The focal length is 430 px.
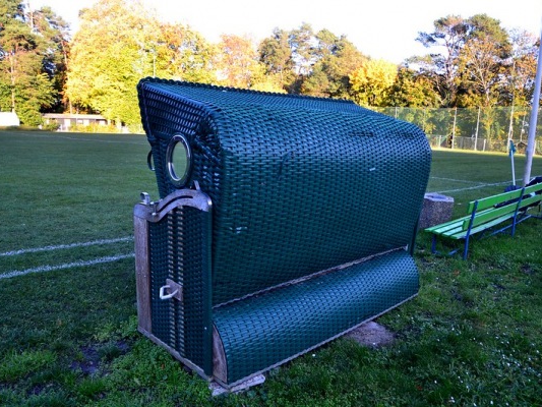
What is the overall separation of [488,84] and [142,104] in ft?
150

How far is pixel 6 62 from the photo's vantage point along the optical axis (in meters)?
51.5

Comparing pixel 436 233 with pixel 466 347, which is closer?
pixel 466 347

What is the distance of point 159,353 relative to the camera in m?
2.86

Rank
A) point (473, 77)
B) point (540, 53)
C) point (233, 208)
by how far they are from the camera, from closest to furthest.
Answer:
point (233, 208)
point (540, 53)
point (473, 77)

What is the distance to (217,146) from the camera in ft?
7.45

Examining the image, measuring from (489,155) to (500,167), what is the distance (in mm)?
10840

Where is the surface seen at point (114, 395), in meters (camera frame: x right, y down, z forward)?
(-0.87, 1.07, 2.42)

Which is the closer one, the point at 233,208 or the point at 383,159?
the point at 233,208

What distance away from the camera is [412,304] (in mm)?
3867

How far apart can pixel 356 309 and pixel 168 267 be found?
1466mm

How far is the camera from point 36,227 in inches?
234

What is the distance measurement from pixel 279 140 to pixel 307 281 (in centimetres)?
111

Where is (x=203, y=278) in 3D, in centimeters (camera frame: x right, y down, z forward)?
(-37, 42, 241)

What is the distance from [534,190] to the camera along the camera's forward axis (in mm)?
6528

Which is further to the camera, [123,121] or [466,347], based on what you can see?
[123,121]

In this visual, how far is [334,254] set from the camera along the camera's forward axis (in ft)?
10.6

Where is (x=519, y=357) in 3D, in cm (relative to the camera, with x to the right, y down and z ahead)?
(173, 107, 297)

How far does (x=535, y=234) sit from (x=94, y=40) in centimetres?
5010

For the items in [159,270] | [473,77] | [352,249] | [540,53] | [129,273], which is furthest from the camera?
[473,77]

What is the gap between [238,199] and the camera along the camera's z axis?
2.35 metres

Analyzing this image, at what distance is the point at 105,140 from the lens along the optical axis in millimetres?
28769

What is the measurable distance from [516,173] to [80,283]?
16.4 m
